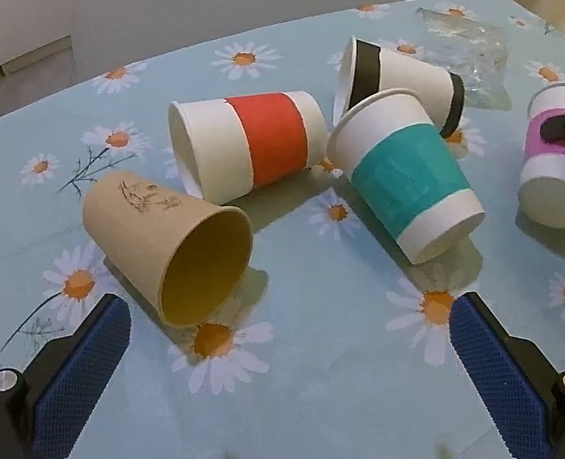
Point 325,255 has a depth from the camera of 24.9cm.
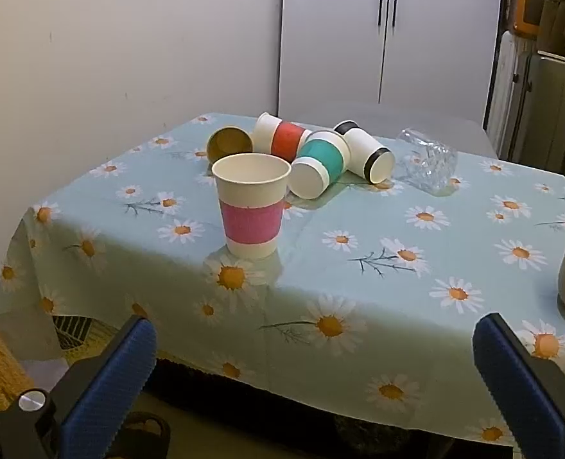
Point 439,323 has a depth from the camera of 31.9cm.
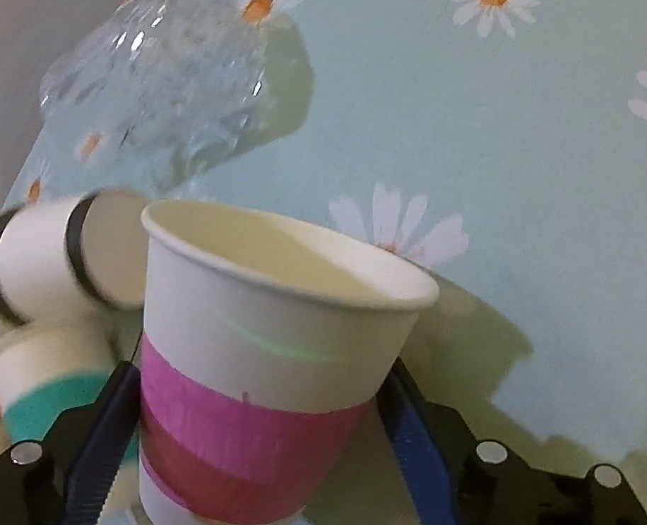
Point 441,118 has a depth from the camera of 14.7cm.
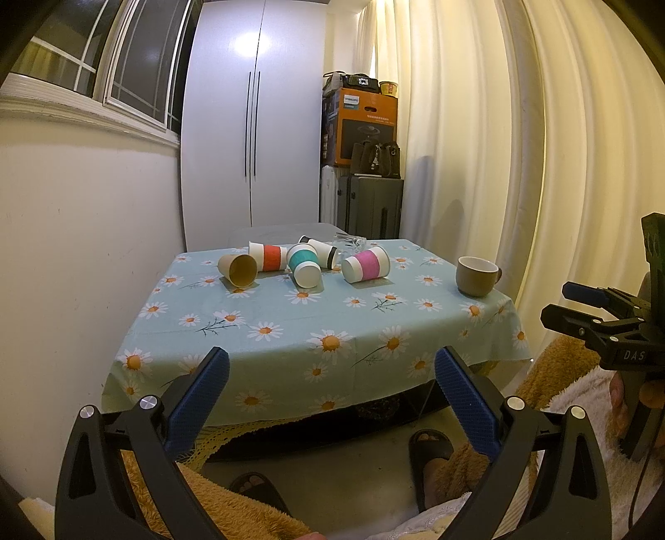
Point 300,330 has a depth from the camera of 39.0cm.
